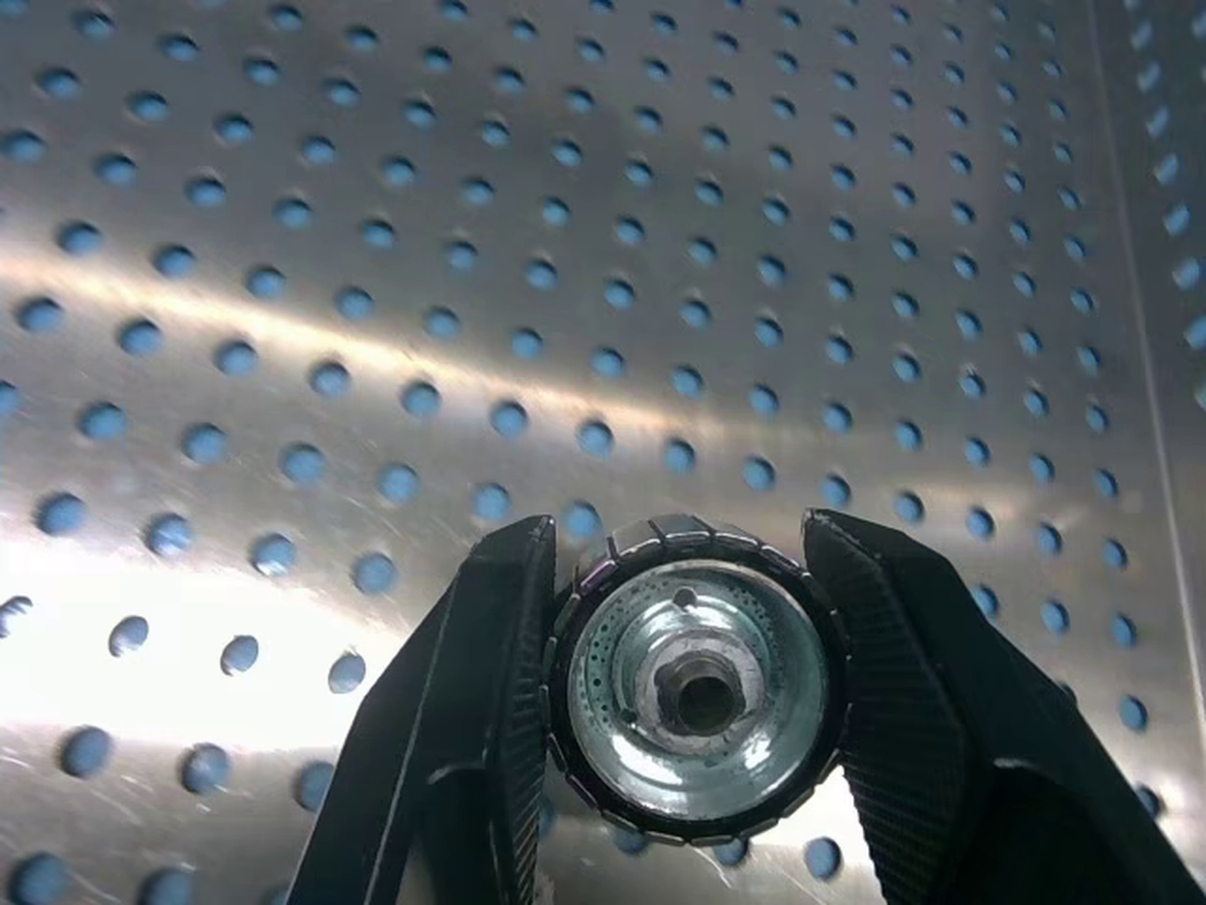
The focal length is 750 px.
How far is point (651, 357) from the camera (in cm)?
15.9
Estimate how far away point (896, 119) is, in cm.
20.2
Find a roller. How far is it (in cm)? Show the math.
Location: (696, 675)
Edge pixels: (654, 836), (738, 528)
Size in pixels = sqrt((738 - 654)^2 + (836 - 528)^2) = 319 px
Physical size: about 3.6 cm
Depth = focal length * physical size / size in pixels = 750 * 3.6 / 319 = 8.5 cm
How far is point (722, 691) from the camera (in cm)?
8.1
